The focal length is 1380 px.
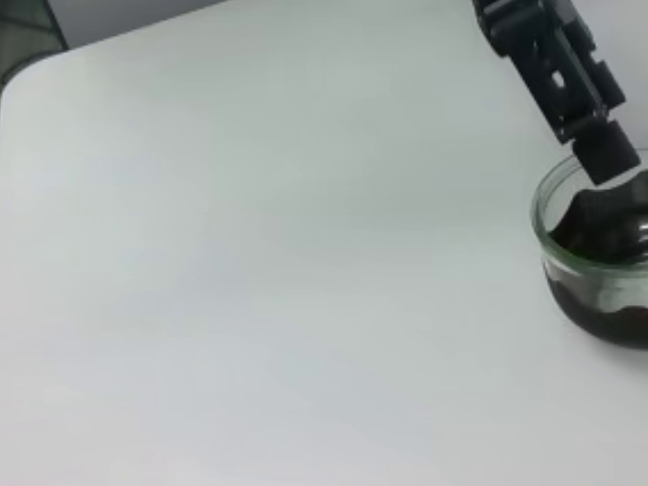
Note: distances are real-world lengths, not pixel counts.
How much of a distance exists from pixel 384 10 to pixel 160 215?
0.174m

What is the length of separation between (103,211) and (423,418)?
0.224 metres

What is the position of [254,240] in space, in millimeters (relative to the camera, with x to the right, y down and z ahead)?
(-31, -1, 616)

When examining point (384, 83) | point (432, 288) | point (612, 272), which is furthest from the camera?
point (384, 83)

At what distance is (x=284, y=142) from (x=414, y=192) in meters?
0.085

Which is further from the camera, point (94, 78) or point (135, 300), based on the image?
point (94, 78)

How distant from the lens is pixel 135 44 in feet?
2.546

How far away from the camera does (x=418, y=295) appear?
56.0 cm

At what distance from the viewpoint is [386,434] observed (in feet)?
1.677

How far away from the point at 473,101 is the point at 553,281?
15.4cm

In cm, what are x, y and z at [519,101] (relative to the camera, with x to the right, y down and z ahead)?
(9.0, -6.5, 63.6)

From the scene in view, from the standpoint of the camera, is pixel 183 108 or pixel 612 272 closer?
pixel 612 272

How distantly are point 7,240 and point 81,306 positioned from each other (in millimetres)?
75

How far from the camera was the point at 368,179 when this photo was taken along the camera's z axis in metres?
0.625

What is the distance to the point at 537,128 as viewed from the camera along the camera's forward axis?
617 millimetres

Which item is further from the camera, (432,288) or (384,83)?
(384,83)

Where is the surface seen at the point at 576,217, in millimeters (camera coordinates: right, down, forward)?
(95, -10, 525)

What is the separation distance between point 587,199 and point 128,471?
7.98 inches

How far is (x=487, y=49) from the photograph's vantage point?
2.216ft

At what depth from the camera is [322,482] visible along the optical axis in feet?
1.652

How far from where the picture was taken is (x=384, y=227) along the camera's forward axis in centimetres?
59.8

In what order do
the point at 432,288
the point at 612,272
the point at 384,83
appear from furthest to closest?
the point at 384,83, the point at 432,288, the point at 612,272

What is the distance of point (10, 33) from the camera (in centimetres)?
233.1
